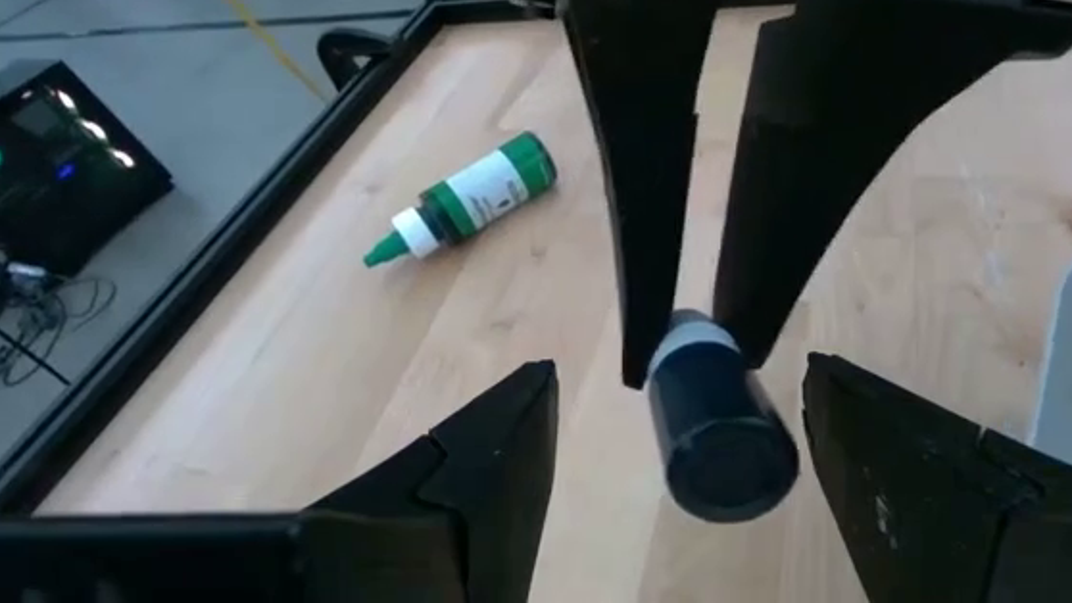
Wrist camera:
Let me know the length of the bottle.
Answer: 119 mm
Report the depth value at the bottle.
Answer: 354 mm
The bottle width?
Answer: 34 mm
